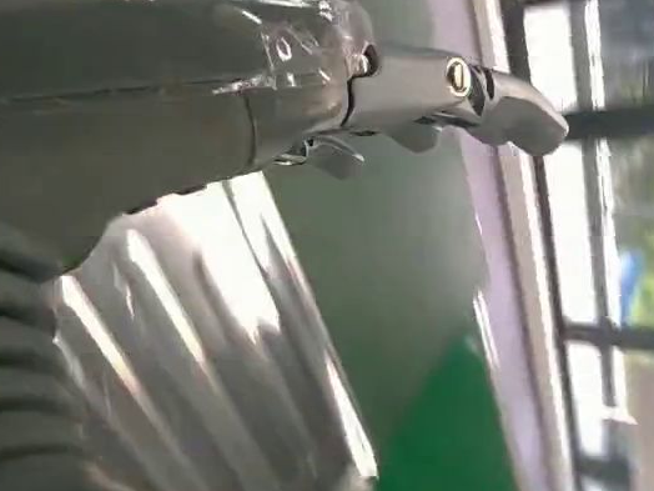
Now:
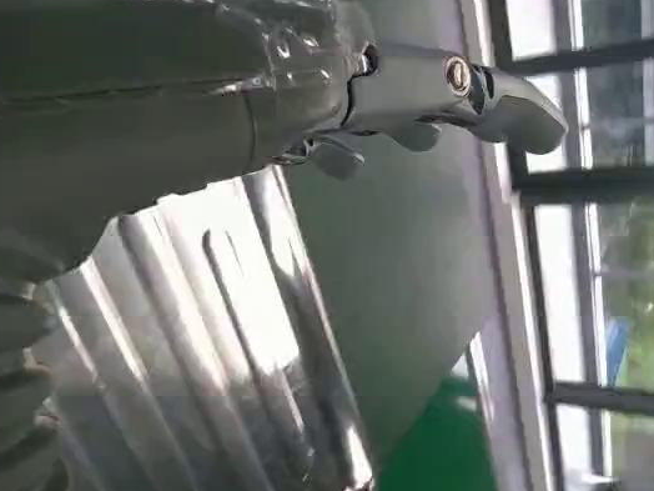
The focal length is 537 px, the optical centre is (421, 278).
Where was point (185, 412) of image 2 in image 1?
[192, 426]
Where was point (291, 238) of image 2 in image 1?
[281, 248]
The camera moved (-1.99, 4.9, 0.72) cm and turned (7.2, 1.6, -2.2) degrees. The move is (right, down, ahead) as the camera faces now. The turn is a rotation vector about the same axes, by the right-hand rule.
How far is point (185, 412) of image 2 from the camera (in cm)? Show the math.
Same point in image 1: (192, 426)
Lens distortion: small
With the camera's turn undone = (192, 426) rotated by (-7.2, -1.6, 2.2) degrees = (156, 494)
Parallax in y = 494 - 412 = 82 px
Pixels from centre = 494 - 278 = 216 px
Depth = (focal length * move down - pixels from centre * move ahead) / parallax = (537 * 4.9 - 216 * 0.72) / 82 = (2631.3 - 155.52) / 82 = 2475.78 / 82 = 30.2 cm
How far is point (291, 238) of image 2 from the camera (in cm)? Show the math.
Same point in image 1: (281, 248)
Lens distortion: small
With the camera's turn undone = (281, 248) rotated by (-7.2, -1.6, 2.2) degrees = (265, 310)
Parallax in y = 310 - 238 = 72 px
Pixels from centre = 310 - 278 = 32 px
Depth = (focal length * move down - pixels from centre * move ahead) / parallax = (537 * 4.9 - 32 * 0.72) / 72 = (2631.3 - 23.04) / 72 = 2608.26 / 72 = 36.2 cm
